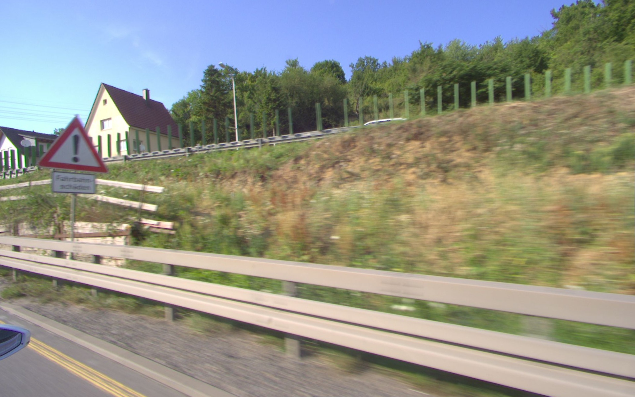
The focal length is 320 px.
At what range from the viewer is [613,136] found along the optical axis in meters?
8.24

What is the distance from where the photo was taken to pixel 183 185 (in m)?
11.9

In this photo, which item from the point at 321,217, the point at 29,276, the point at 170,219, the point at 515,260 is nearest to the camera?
the point at 515,260

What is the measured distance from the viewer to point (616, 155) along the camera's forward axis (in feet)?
24.7

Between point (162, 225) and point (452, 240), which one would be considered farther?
point (162, 225)

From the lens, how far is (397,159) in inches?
401

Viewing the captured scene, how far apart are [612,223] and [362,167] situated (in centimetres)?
679

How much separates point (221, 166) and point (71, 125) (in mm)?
7824

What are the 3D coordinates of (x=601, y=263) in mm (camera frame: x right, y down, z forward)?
(3824, 762, 4373)

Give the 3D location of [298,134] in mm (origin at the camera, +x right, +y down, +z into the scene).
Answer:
(-919, -3151, 15217)

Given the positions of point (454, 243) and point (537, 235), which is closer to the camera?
point (537, 235)

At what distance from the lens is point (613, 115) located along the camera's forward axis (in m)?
9.15

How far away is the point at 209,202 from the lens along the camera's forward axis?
9.56 metres

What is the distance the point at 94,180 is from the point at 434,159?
8.52 metres

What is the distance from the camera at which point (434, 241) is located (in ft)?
17.1

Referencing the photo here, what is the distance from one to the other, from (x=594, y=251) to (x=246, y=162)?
11696 millimetres

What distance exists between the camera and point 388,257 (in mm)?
5249

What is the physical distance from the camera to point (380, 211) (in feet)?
19.5

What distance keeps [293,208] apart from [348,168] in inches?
178

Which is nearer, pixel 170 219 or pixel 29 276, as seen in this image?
pixel 29 276

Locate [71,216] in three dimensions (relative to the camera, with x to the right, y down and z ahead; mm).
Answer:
(-7421, 337, 9780)

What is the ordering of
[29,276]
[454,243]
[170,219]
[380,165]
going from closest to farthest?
1. [454,243]
2. [29,276]
3. [170,219]
4. [380,165]

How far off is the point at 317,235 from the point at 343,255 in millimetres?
782
